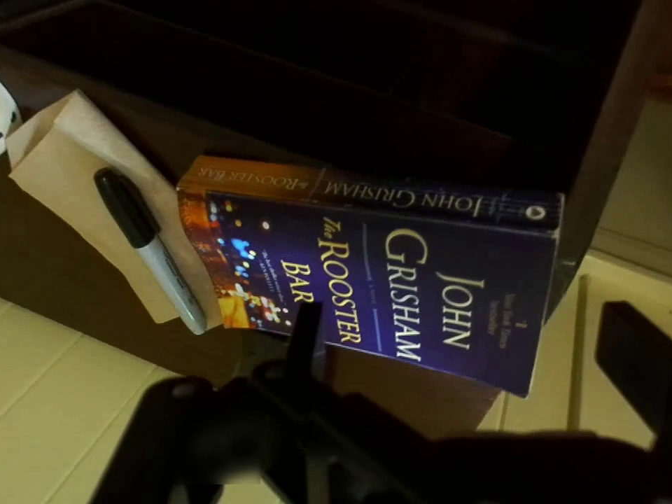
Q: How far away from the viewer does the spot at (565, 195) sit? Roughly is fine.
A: I'd say 245 millimeters.
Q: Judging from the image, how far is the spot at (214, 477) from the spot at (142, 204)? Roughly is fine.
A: The distance is about 247 millimeters.
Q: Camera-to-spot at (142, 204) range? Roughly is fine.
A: Somewhere near 328 millimeters.
